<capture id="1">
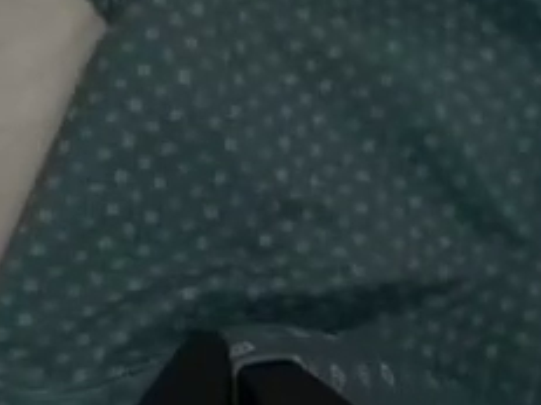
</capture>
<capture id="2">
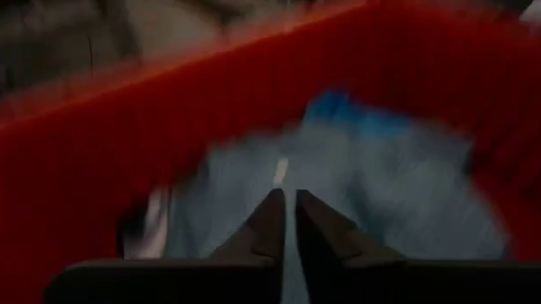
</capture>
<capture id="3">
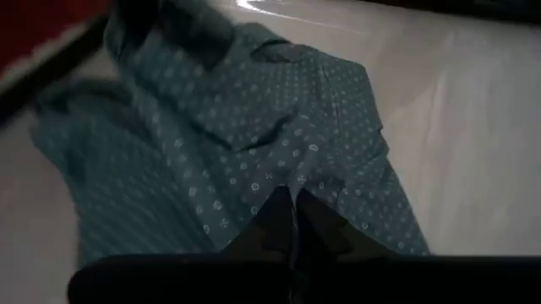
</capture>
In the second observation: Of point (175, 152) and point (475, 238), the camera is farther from point (175, 152).
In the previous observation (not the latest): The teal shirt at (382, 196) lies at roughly 10 in from the camera.
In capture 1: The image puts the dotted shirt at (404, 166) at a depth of 10 in.
